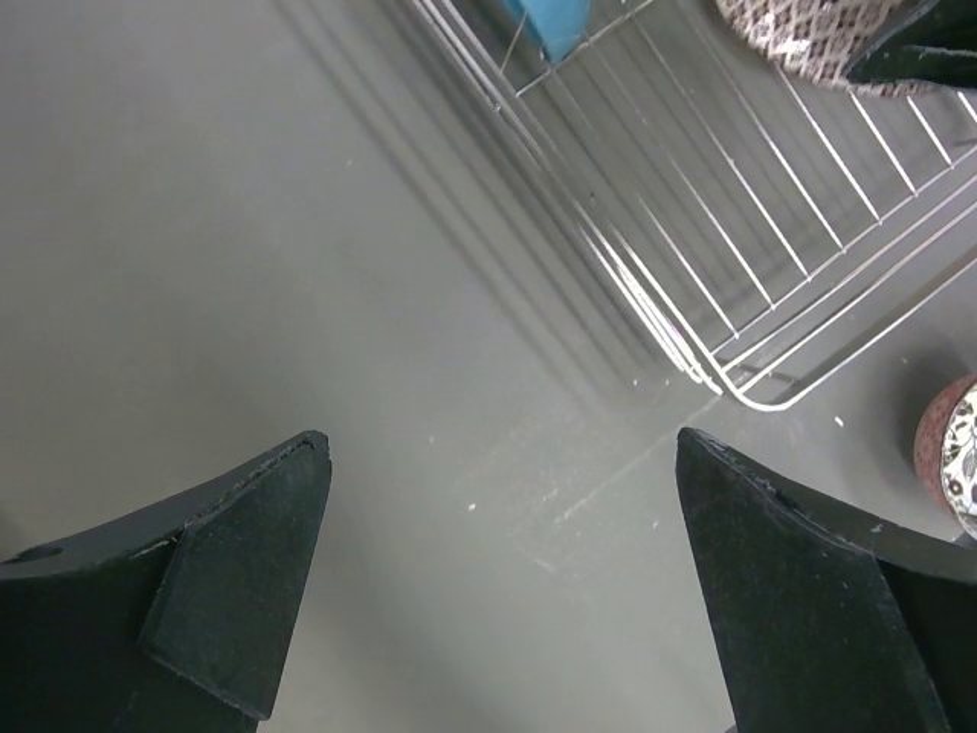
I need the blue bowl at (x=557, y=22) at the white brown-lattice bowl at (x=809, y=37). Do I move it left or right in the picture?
Right
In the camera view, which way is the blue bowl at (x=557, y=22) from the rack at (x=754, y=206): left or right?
Left
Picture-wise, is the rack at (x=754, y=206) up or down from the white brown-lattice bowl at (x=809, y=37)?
Down
